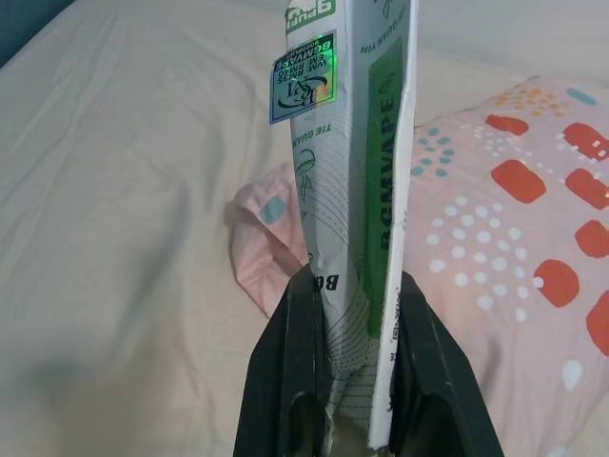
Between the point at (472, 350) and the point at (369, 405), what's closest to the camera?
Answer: the point at (369, 405)
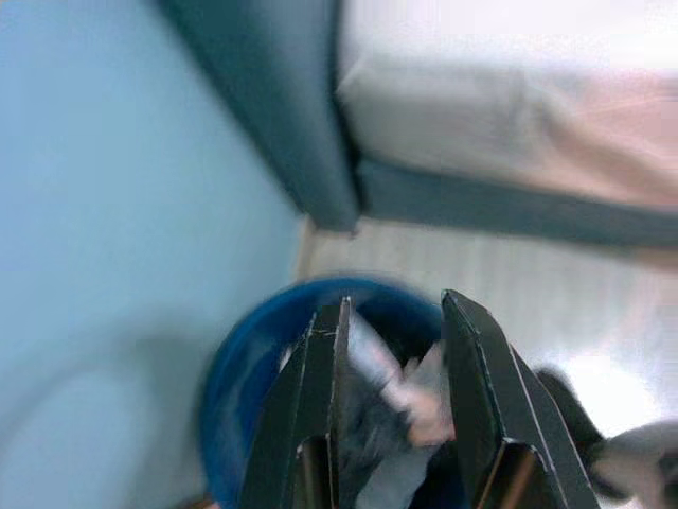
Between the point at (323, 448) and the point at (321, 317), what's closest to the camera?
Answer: the point at (323, 448)
